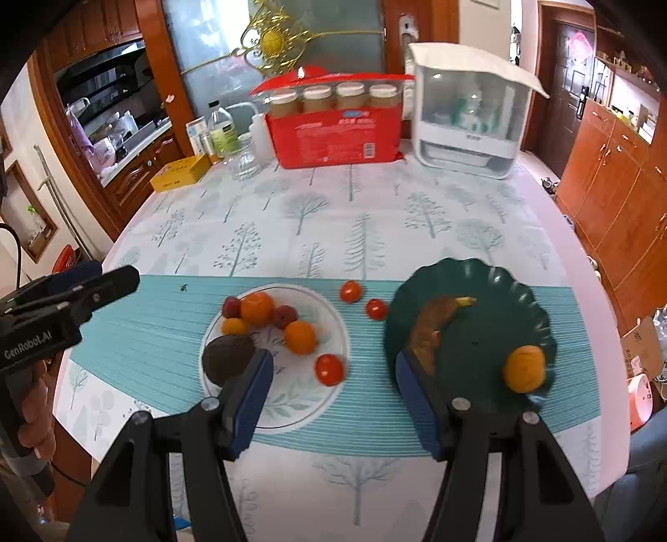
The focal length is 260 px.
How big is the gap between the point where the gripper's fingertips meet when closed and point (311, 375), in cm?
17.2

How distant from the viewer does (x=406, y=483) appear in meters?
0.20

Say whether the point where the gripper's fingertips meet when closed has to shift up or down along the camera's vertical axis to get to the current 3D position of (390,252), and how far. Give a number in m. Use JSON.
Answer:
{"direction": "up", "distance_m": 0.089}

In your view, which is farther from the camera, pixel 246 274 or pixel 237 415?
pixel 246 274

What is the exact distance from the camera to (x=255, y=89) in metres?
0.40

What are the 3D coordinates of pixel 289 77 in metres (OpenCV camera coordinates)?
(-0.091, -0.426, 0.385)

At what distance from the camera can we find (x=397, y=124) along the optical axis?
17.93 inches

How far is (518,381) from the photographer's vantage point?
0.21 meters

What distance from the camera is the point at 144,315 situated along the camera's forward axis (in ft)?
1.16

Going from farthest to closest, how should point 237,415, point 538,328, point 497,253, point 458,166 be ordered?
point 458,166 → point 497,253 → point 538,328 → point 237,415

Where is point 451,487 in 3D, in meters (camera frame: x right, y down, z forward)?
(0.028, 0.048, 0.042)

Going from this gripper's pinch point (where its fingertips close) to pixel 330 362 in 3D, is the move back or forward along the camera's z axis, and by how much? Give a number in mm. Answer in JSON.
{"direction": "forward", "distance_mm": 138}

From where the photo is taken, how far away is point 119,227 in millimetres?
1062

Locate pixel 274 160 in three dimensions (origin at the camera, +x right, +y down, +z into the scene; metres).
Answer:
(-0.157, -0.330, 0.597)

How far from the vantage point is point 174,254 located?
430 millimetres

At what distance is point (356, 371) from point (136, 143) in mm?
1905

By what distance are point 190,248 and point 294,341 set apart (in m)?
0.31

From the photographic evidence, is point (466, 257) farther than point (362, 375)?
Yes

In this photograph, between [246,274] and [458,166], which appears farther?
[458,166]

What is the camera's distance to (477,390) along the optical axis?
0.789ft

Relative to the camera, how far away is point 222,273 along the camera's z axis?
1.270ft

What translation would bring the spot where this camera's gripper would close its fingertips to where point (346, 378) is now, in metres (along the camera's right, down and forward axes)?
(0.012, 0.069, 0.150)

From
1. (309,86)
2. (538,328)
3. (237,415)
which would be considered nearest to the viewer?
(237,415)

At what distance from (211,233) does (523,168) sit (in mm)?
820

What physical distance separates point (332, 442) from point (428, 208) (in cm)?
40.7

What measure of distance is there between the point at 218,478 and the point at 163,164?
200.1cm

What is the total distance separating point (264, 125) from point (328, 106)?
20.4cm
